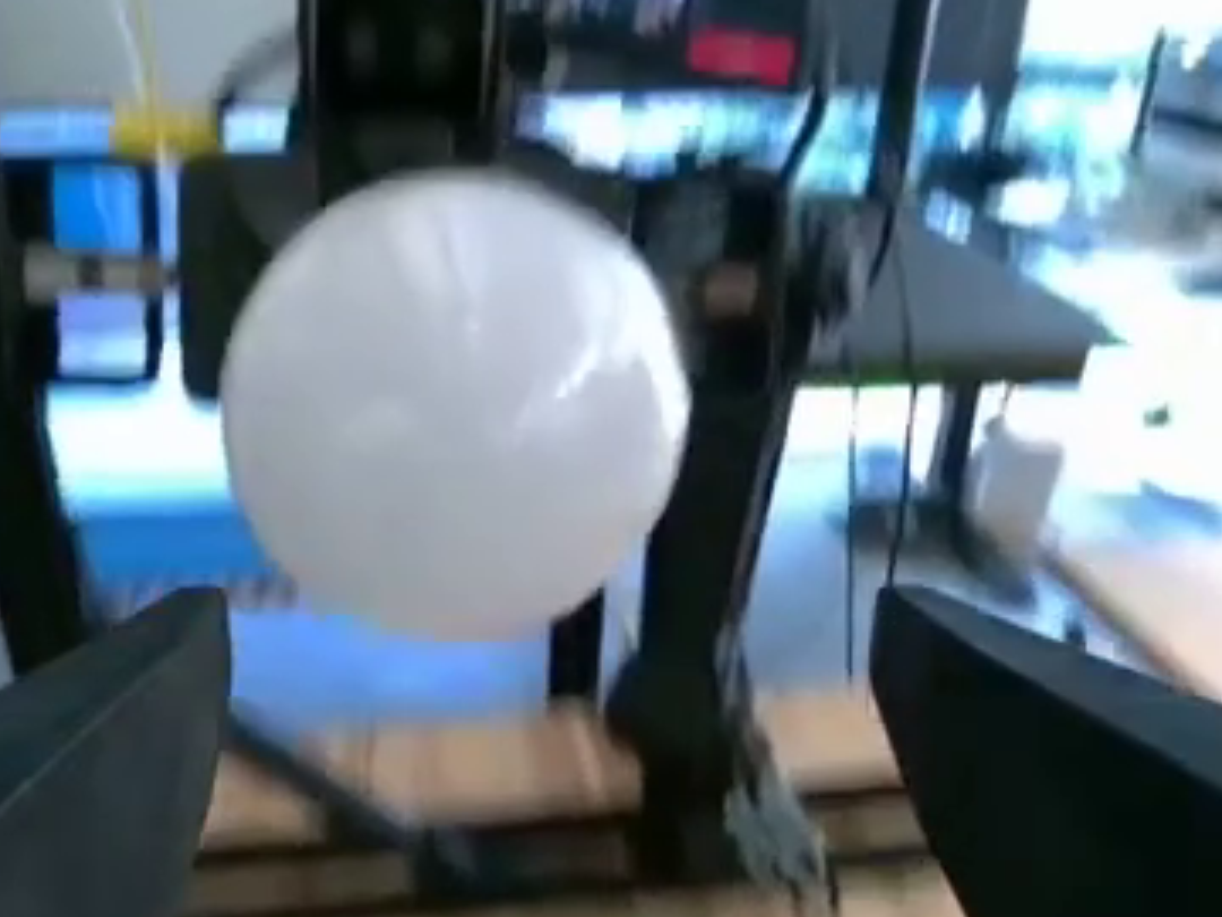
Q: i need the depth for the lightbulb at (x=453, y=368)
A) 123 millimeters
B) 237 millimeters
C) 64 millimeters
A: A) 123 millimeters
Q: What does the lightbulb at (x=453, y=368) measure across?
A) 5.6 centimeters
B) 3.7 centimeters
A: A) 5.6 centimeters
